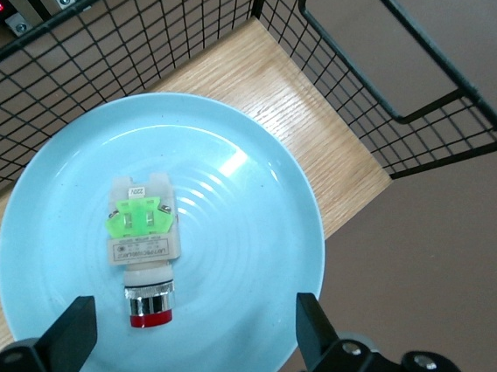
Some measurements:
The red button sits 4.0 centimetres from the gripper's fingertips.
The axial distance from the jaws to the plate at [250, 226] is 5.4 centimetres.
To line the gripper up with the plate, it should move 3.0 centimetres to the right and 2.4 centimetres up.
